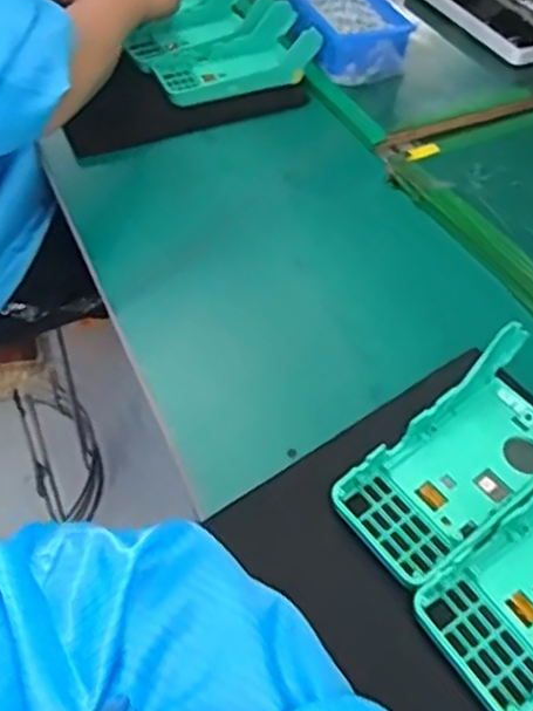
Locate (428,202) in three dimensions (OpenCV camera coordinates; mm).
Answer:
(145, -140, 665)

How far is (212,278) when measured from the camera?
2.745 feet

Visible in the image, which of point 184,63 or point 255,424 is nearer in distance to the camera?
point 184,63

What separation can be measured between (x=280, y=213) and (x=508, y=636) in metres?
0.48

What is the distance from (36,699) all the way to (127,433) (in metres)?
1.06

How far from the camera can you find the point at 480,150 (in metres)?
0.70

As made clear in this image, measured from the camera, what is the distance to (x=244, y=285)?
0.85 m

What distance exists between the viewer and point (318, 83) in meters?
0.78

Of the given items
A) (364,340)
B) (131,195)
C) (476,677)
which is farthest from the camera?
(364,340)

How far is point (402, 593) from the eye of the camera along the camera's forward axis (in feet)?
1.44

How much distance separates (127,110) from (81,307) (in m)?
0.21

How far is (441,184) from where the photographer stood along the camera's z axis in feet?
2.20

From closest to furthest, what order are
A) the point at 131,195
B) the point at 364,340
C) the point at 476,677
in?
the point at 476,677 → the point at 131,195 → the point at 364,340

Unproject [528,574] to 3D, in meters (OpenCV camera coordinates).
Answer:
(0.147, 0.118, 0.451)

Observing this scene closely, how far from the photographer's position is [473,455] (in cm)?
50.0

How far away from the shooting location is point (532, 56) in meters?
0.80

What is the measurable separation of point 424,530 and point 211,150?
17.20 inches

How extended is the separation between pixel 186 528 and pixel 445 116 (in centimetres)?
55.1

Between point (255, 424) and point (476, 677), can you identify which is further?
point (255, 424)

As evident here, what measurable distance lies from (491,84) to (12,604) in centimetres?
70.0

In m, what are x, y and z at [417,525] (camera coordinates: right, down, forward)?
(0.089, 0.096, 0.472)

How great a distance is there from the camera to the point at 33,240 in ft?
2.51
